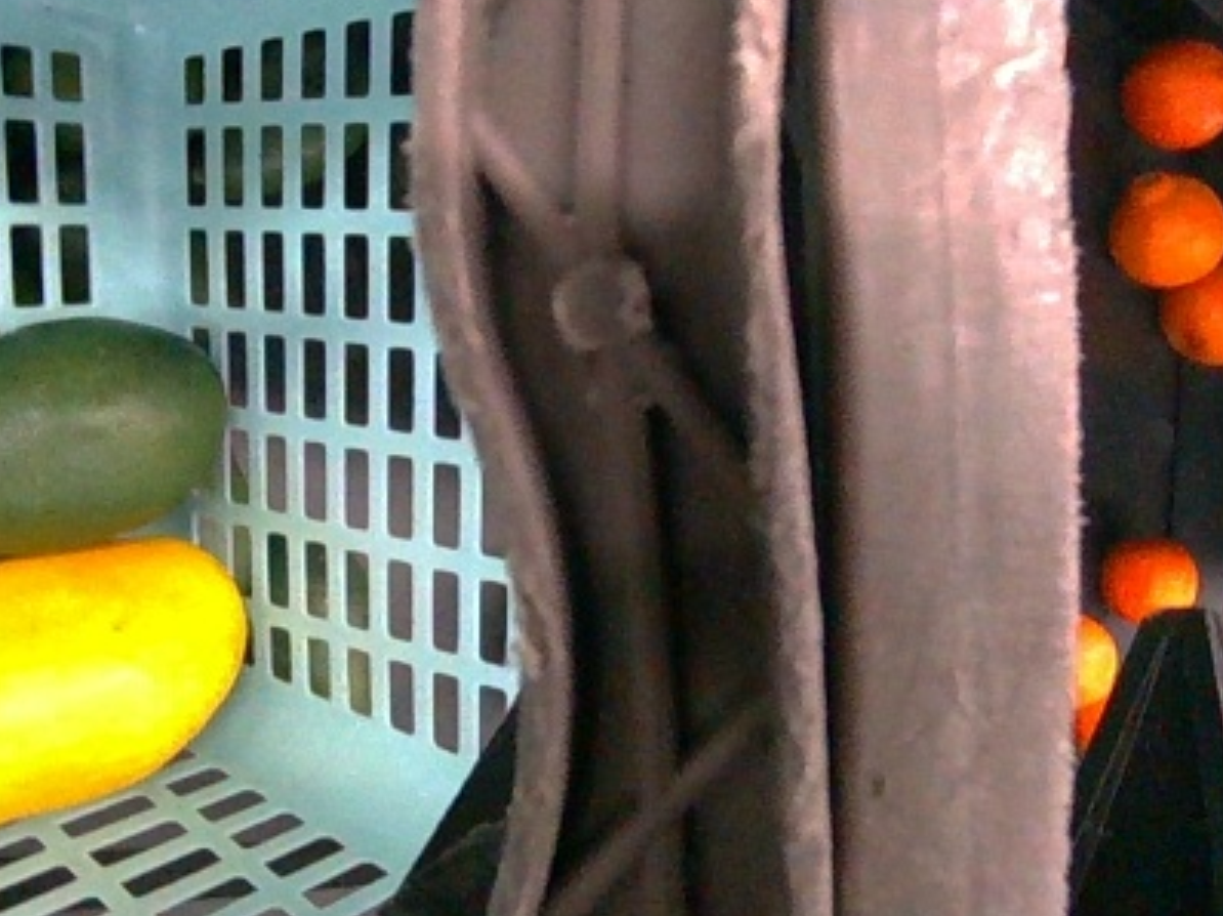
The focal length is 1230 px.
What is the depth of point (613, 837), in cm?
7.2
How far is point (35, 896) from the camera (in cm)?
27.3
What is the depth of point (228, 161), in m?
0.316
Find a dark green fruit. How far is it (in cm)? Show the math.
Location: (62, 434)
Edges: (2, 340), (44, 548)
Span in pixels = sqrt((44 - 2)**2 + (548 - 340)**2) = 212 px
Physical span ~ 5.0 cm
Distance = focal length * physical span / span in pixels = 1230 * 5.0 / 212 = 29.0 cm
